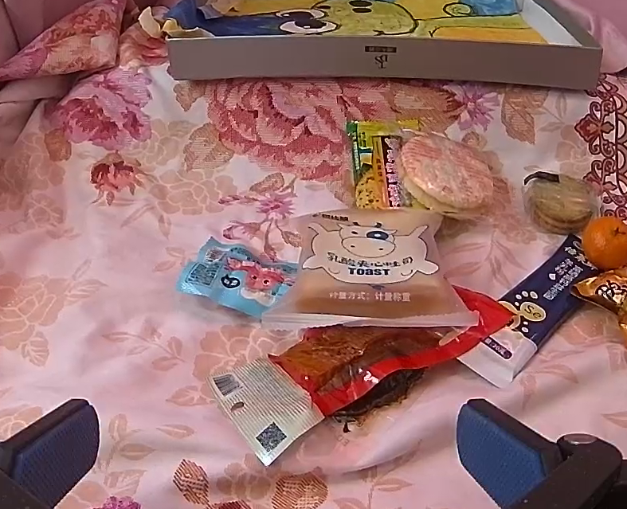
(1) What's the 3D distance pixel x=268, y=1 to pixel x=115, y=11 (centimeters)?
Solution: 18 cm
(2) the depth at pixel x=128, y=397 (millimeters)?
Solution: 287 mm
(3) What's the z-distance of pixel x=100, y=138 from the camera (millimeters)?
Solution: 472 mm
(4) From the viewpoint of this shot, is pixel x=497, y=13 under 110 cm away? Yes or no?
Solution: yes
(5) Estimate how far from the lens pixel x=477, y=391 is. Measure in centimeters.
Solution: 29 cm
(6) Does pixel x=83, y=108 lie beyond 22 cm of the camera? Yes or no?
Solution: yes
